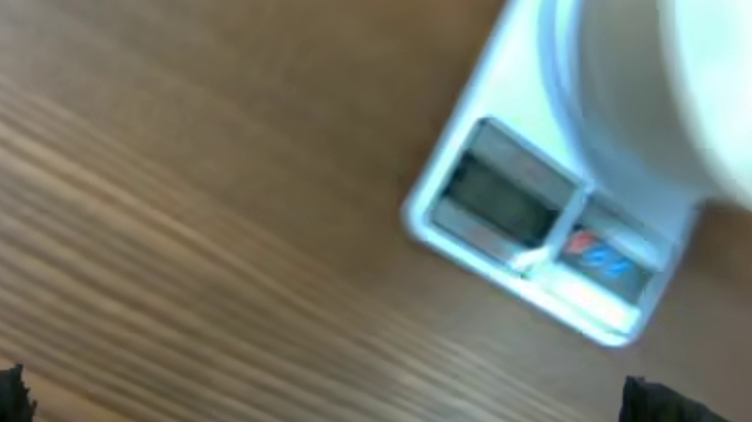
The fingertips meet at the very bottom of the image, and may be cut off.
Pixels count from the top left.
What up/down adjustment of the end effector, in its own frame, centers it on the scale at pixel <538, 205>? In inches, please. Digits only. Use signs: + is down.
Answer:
2.6
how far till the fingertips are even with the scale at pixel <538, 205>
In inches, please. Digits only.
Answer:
7.6
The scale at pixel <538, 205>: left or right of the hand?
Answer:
right
